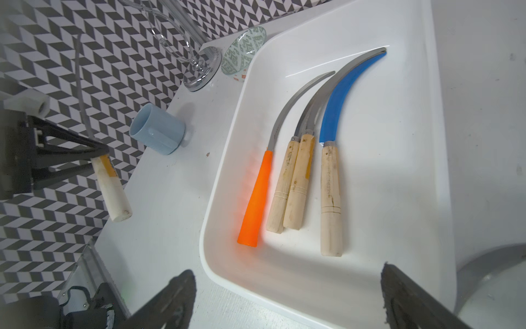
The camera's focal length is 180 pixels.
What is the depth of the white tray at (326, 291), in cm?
18.5
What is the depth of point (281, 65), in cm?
34.4
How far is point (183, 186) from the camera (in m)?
0.40
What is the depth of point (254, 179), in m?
0.29
